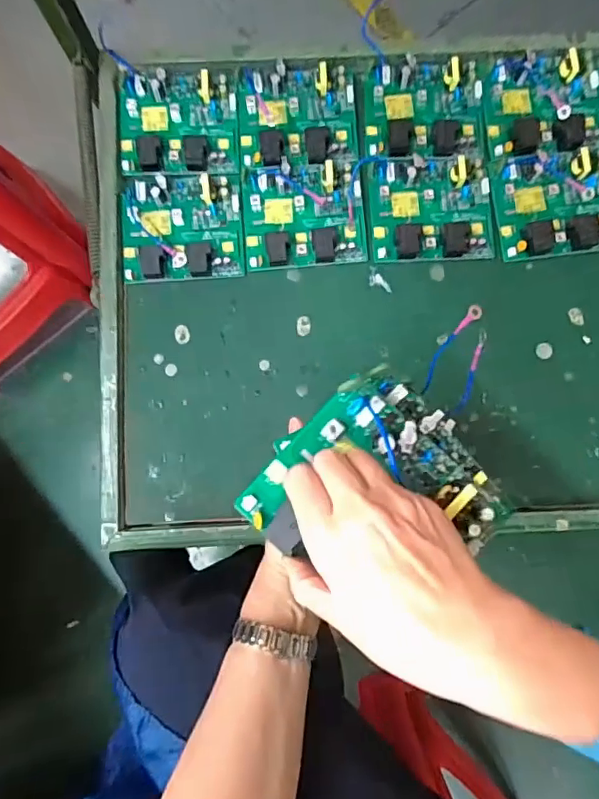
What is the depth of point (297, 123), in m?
0.582
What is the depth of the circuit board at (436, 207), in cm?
57.8
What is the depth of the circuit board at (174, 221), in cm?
57.8
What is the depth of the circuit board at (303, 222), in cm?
57.8
